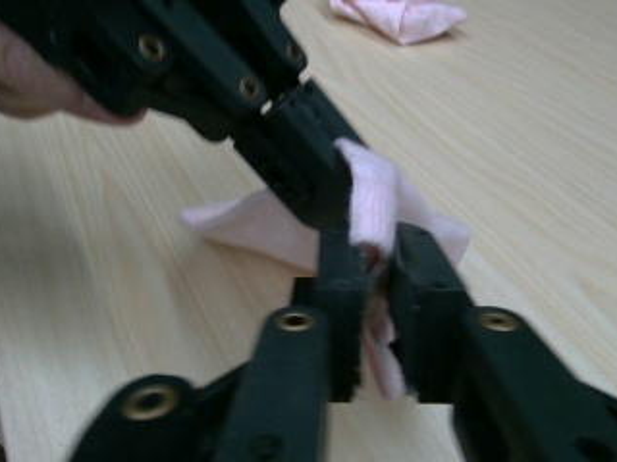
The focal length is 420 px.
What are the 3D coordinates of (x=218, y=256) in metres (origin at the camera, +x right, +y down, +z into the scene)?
(-0.042, 0.012, 0.200)

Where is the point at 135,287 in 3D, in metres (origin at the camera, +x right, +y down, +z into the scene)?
(-0.075, 0.025, 0.188)

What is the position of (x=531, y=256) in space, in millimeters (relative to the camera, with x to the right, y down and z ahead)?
(114, 13, 206)

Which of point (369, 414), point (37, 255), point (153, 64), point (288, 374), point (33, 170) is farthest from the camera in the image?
point (33, 170)

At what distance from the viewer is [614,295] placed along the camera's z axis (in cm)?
19.5

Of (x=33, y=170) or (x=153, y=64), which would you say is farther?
(x=33, y=170)

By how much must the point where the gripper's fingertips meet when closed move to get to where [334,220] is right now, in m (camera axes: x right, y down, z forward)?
(-0.009, -0.009, 0.003)

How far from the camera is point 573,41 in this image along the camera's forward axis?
0.347 m

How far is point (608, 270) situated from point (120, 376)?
231 millimetres

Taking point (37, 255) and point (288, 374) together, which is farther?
point (37, 255)

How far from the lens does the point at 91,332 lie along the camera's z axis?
0.175 metres

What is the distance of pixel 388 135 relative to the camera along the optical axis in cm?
25.9

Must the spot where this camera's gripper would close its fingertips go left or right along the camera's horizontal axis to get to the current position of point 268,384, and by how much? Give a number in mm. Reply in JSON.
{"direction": "left", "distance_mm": 21}

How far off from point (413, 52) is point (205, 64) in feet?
0.894

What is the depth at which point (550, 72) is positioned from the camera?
0.314 meters

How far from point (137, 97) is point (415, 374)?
8.0 centimetres

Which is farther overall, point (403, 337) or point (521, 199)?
point (521, 199)

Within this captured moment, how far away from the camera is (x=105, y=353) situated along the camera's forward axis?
17.0 centimetres

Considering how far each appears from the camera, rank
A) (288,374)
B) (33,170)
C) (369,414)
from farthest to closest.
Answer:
(33,170), (369,414), (288,374)

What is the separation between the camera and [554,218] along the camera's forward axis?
0.732 ft

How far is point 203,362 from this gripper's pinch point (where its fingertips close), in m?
0.093

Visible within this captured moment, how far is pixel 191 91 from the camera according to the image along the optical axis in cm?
9.5

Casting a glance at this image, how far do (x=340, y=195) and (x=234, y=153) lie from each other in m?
0.146

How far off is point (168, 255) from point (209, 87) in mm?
123

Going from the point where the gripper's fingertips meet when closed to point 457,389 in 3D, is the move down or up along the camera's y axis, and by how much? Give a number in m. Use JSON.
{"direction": "down", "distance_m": 0.022}

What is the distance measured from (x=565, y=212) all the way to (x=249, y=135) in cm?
20.0

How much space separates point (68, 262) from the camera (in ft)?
0.637
